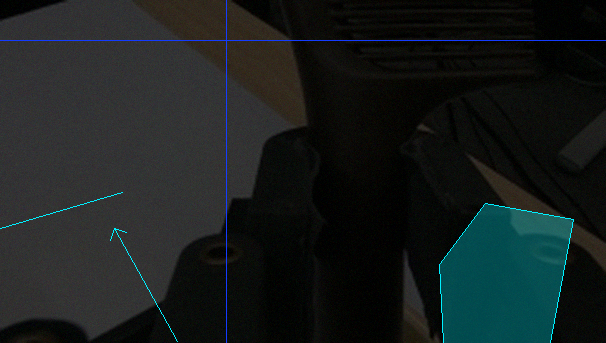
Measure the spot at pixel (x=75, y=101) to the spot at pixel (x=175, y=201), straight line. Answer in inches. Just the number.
5.1
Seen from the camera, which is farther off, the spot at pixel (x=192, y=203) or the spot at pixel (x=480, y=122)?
spot at pixel (x=480, y=122)
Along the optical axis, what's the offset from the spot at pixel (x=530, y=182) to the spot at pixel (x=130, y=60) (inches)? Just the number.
-31.7
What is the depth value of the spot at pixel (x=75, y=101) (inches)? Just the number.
15.3
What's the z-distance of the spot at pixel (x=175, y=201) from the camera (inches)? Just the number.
13.0
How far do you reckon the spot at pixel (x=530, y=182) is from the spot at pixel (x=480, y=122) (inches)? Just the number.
8.7
